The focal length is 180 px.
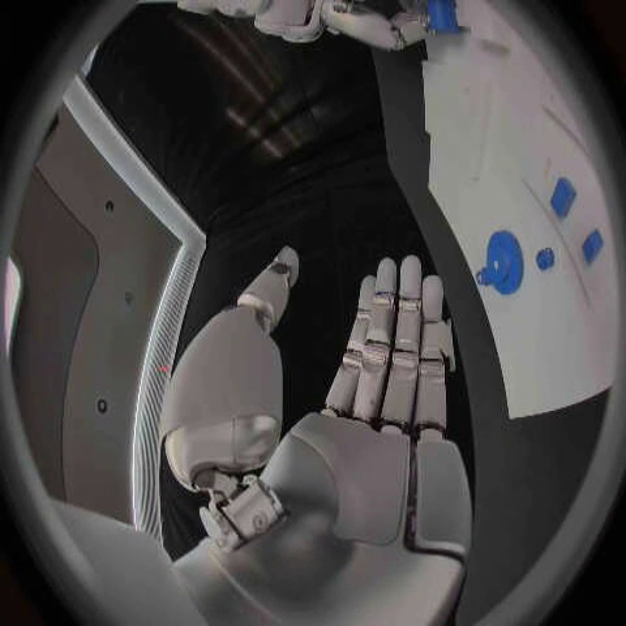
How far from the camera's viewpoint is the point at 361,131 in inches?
33.05

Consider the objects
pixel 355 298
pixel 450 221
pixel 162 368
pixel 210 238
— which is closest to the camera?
pixel 450 221

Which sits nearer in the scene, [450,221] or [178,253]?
[450,221]

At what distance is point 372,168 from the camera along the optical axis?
89.6 cm

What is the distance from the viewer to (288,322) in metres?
0.815

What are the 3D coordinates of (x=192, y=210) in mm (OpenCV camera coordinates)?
(-1037, -697, 1185)

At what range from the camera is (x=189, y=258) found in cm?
125.3

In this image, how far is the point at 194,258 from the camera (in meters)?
1.300

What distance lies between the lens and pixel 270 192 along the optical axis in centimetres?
114.5

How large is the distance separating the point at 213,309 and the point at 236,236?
1.544ft

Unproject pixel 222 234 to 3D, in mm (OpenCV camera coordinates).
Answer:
(-784, -538, 1315)

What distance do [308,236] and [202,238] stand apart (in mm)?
1088

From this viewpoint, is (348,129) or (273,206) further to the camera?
(273,206)

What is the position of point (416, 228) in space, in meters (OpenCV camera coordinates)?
(0.463, -0.311, 0.696)

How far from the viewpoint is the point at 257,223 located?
3.750ft

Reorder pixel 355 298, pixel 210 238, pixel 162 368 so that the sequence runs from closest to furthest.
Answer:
pixel 355 298 → pixel 162 368 → pixel 210 238

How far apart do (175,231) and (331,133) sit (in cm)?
129.2

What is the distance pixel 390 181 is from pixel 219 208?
4.130 feet

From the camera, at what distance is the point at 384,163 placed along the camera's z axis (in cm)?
87.6

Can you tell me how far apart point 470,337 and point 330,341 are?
0.537 meters

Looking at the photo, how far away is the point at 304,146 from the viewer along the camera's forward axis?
93.1 centimetres

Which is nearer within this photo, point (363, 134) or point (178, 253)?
point (363, 134)

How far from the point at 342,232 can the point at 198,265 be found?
1256 mm
